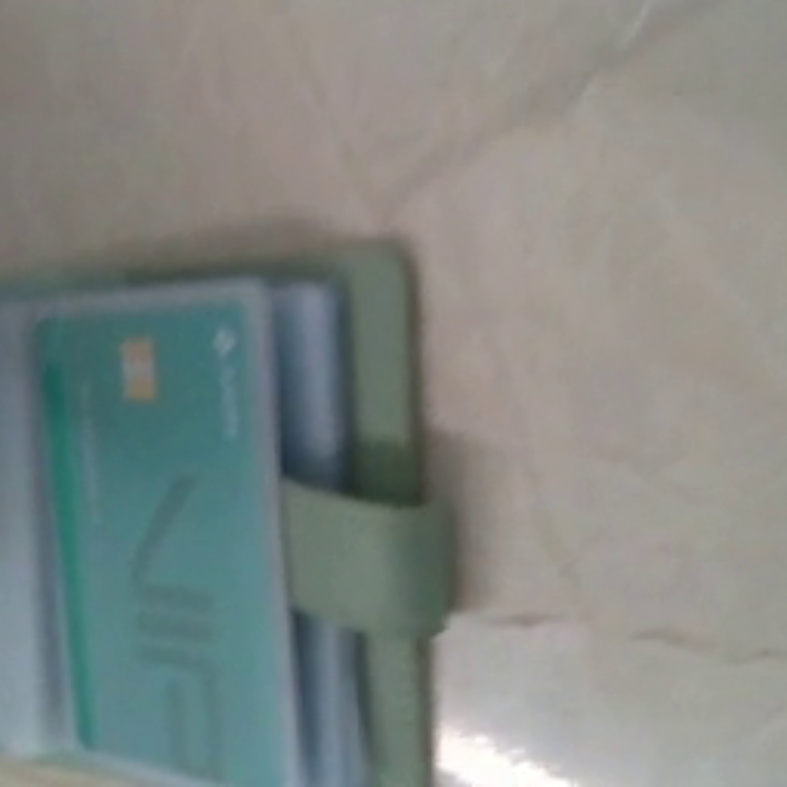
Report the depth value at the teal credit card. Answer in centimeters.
Close to 21.5 cm.
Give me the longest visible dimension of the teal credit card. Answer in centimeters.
Looks like 8.8 cm.
